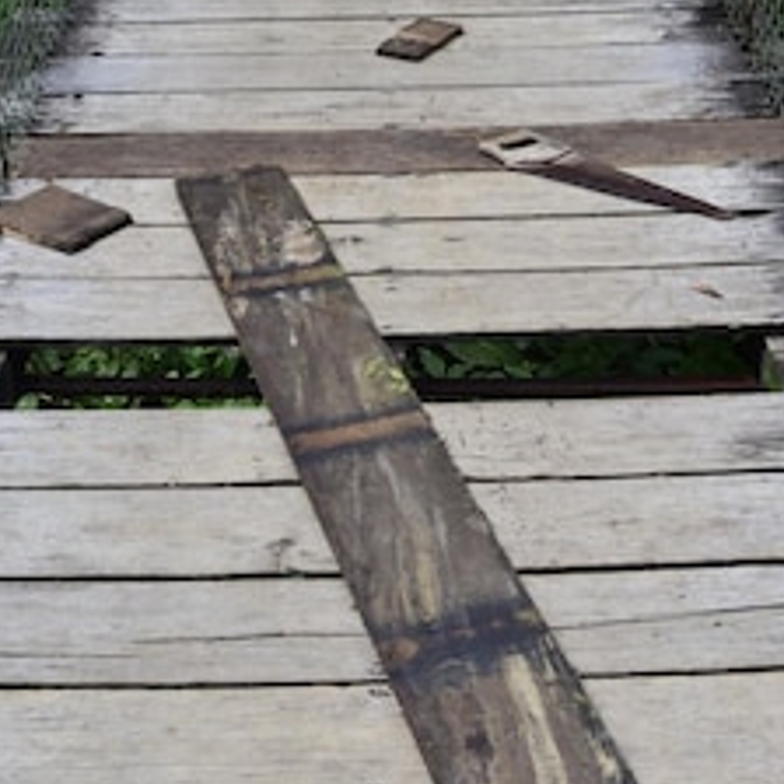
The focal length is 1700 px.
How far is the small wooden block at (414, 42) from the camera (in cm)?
473.0
